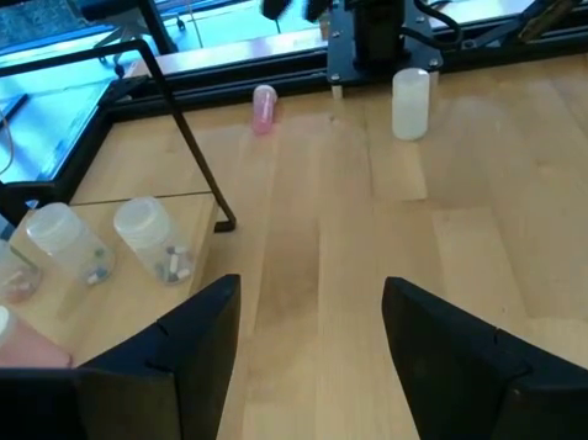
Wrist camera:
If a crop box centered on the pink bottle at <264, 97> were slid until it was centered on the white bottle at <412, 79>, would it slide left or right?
right
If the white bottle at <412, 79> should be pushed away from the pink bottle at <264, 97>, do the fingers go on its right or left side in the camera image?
left
